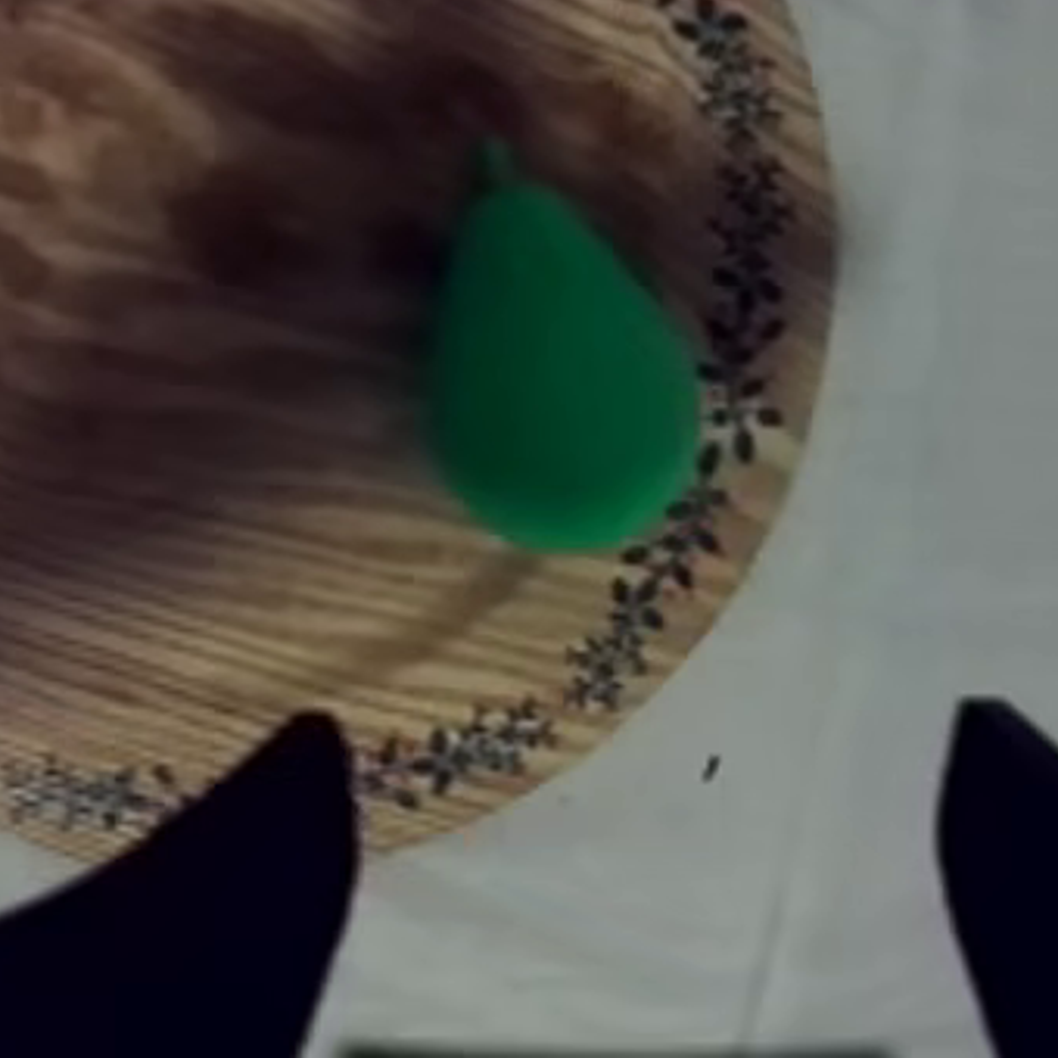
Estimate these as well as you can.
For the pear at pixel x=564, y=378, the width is 0.05m.
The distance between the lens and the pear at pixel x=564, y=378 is 0.24m.
